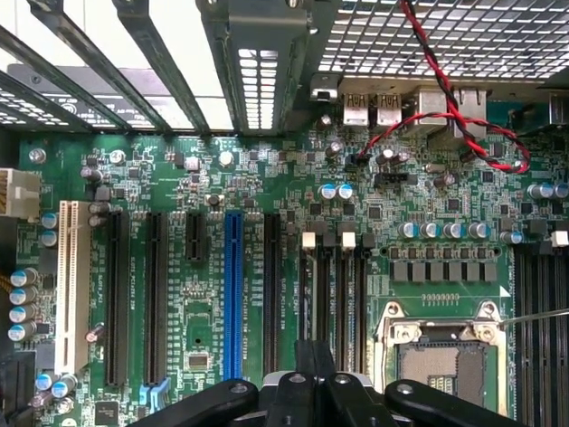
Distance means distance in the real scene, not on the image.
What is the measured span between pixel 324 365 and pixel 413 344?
105 millimetres

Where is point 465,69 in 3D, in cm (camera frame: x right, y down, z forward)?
(8.2, -6.5, 16.0)

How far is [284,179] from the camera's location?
0.656 feet

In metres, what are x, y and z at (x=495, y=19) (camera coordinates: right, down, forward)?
(0.073, -0.067, 0.122)

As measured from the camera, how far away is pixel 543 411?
19.9 centimetres

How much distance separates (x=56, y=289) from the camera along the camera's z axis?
0.615 feet

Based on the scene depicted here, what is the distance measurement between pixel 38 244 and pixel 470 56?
229mm

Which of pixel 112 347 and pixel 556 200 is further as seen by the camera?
pixel 556 200

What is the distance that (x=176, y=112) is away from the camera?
166 mm

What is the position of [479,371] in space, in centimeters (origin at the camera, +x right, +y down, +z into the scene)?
(11.1, 9.0, 19.9)

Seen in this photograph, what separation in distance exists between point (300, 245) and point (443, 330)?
0.312 feet

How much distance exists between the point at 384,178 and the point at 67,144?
0.570 ft

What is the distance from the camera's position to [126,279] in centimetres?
19.0

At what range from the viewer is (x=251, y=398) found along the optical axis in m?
0.089

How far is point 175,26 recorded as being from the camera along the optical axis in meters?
0.098

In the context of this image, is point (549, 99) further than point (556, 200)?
No

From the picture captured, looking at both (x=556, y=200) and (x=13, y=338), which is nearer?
(x=13, y=338)

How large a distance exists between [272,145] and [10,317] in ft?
0.533

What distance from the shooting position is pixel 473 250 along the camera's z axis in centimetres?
20.4

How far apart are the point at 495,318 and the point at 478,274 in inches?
1.19

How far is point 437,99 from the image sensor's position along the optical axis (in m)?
0.177
